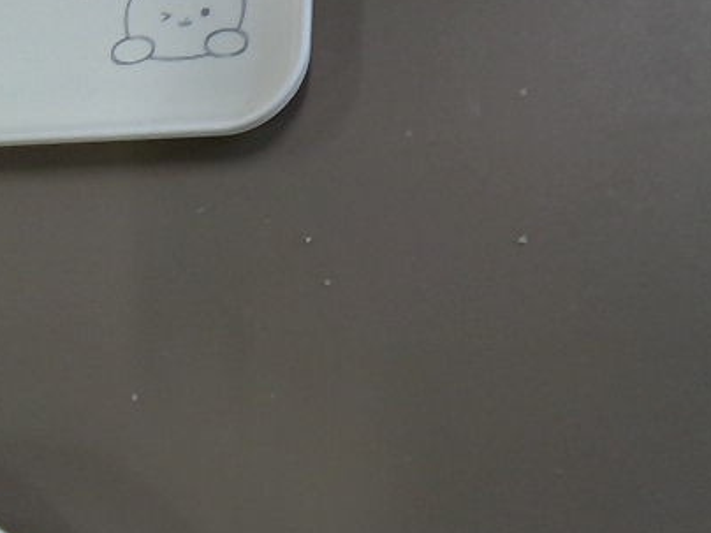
distance from camera to the point at (366, 315)?
29.8 cm or so.
Give me the range from the camera to the point at (623, 51).
The camera is 29.2 cm from the point at (623, 51).
Tell me the distance between the camera and the point at (497, 122).
Approximately 29.9 cm.
I'd like the distance from the camera to the point at (122, 136).
32.7 cm.
How much distance separates the camera from the point at (648, 459)?
I'd estimate 26.5 cm.
Distance between the point at (365, 67) and the point at (648, 459) please
roughly 17.7 cm
Is the point at (365, 67) nearer than 10 cm to the camera or not? Write 1 for yes and 0 for no.
0
distance camera the point at (189, 160)
Roughly 32.9 cm.
